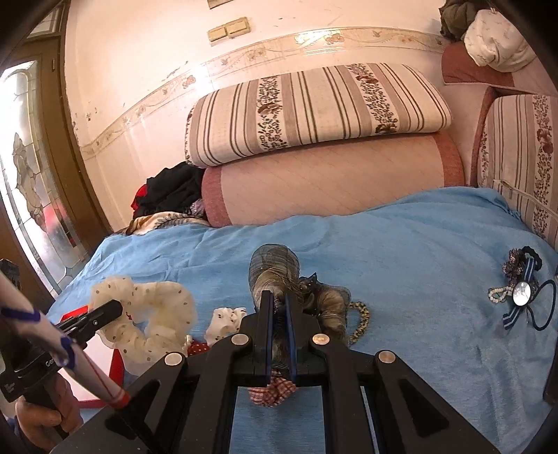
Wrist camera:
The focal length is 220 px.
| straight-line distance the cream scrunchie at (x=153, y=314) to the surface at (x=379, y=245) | 37 cm |
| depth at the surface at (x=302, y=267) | 35 cm |
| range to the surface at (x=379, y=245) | 35 cm |
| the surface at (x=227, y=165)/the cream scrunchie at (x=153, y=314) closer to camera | The cream scrunchie at (x=153, y=314) |
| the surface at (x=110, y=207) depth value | 102 cm |
